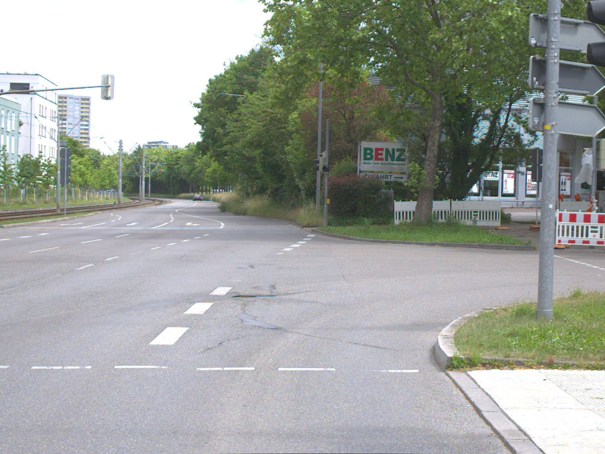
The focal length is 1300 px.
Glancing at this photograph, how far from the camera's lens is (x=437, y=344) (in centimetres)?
1319

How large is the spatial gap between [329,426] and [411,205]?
41059 millimetres

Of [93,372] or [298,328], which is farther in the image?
[298,328]

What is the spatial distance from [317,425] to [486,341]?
3786mm

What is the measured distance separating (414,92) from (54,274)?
28.0m

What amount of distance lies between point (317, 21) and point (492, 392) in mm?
31918

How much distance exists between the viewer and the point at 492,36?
39676 millimetres

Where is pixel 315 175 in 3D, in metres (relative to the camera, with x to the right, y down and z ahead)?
(0.64, -2.46, 62.74)

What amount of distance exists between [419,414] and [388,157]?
46429 mm

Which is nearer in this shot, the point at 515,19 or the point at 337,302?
the point at 337,302

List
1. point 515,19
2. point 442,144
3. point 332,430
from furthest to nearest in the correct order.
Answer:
point 442,144, point 515,19, point 332,430

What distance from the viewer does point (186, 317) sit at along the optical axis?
15.5 meters

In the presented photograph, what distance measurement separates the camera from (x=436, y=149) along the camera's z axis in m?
53.0

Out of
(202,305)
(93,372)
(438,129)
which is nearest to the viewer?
(93,372)

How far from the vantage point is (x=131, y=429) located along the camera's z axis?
8.51 meters

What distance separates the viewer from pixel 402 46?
156ft

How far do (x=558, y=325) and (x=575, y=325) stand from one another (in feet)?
0.80

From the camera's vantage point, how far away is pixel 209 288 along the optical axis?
1995 centimetres

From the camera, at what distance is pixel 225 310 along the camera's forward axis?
16.6 m

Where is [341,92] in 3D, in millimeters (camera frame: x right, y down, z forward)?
(1776, -6052, 58623)

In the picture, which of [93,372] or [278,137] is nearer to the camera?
[93,372]

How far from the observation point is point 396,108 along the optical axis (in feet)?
162

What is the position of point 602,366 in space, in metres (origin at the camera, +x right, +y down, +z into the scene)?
(2.60, 1.20, 11.22)
